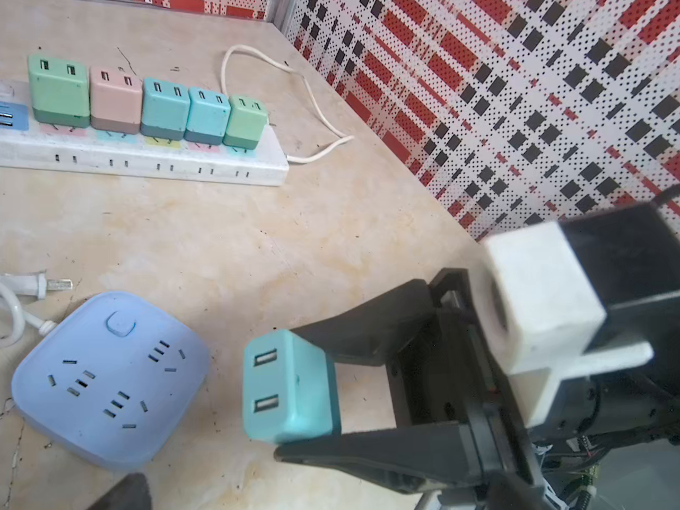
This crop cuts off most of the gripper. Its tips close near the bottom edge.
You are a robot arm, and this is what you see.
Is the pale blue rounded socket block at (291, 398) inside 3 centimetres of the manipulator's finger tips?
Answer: Nope
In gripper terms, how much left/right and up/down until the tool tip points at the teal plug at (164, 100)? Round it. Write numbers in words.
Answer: Left by fourteen centimetres, then up by eight centimetres
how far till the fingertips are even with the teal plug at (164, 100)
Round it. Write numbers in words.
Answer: Thirty-one centimetres
